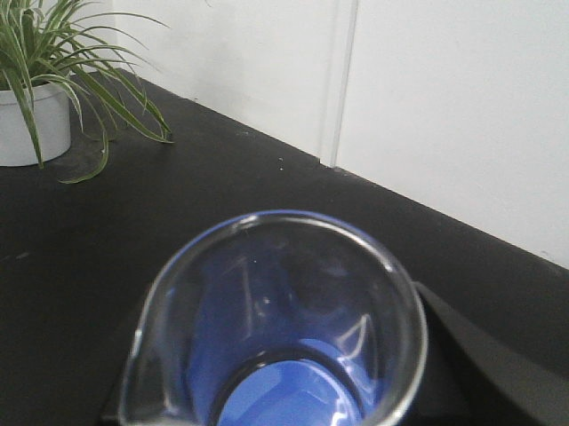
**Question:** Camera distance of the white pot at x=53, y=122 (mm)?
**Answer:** 720 mm.

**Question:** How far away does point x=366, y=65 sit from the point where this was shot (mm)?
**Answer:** 693 mm.

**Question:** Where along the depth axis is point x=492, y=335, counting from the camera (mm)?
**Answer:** 478 mm.

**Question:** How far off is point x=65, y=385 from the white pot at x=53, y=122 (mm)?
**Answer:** 735 mm.

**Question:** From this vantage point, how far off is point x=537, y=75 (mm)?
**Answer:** 535 mm.

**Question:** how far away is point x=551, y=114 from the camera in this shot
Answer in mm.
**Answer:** 539 mm.

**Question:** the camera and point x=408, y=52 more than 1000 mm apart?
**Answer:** No.

